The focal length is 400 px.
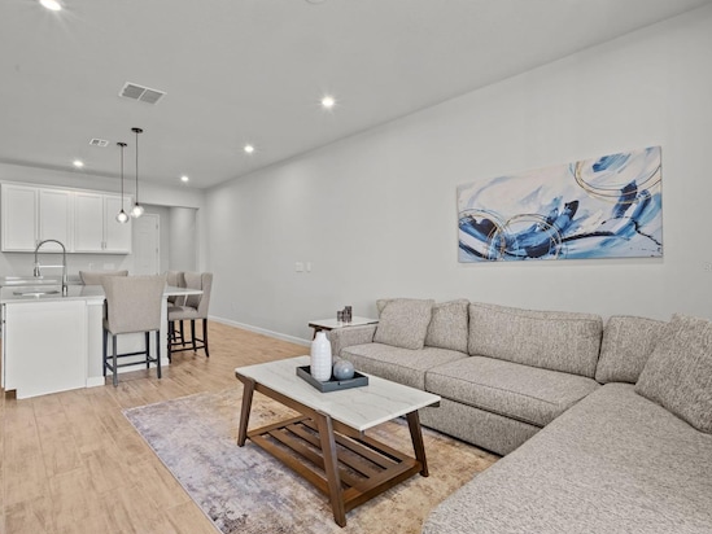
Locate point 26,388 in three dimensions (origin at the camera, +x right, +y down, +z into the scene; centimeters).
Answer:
(-281, 104, 323)

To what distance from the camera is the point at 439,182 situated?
3.85 meters

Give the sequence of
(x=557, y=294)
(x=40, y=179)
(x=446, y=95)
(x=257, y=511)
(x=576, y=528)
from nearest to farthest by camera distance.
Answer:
(x=576, y=528)
(x=257, y=511)
(x=557, y=294)
(x=446, y=95)
(x=40, y=179)

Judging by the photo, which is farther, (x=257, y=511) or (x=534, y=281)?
(x=534, y=281)

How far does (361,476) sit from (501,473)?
3.28ft

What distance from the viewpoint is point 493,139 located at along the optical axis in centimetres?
347

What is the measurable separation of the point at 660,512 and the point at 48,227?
7530 millimetres

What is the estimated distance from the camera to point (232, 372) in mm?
4086

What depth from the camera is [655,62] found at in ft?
8.84

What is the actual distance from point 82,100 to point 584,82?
168 inches

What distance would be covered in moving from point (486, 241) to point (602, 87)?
1.35 meters

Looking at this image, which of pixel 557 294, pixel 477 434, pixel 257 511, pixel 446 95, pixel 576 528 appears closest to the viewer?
pixel 576 528

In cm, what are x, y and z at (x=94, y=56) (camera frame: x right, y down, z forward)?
(-195, -157, 284)

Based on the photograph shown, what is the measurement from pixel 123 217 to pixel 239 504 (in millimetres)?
4739

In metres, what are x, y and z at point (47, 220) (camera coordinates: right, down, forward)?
(-4.83, -0.72, 5.93)

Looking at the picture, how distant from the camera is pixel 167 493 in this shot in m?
1.93

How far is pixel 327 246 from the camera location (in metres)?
5.08

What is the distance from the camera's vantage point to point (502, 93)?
3.41 meters

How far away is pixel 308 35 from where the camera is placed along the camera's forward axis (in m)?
2.69

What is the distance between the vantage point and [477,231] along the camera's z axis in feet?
11.6

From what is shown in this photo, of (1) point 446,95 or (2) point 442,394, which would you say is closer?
(2) point 442,394

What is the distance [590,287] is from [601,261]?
0.20 metres

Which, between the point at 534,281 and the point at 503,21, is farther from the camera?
the point at 534,281
